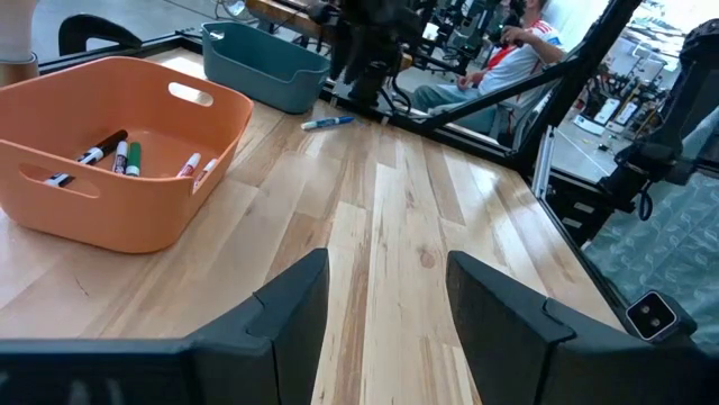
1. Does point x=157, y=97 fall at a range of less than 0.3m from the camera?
No
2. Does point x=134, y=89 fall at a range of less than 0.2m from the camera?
No
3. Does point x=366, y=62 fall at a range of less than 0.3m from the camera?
No
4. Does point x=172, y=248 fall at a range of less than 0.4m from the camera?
Yes
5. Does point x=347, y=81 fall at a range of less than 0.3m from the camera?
No
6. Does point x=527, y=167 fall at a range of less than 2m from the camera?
Yes
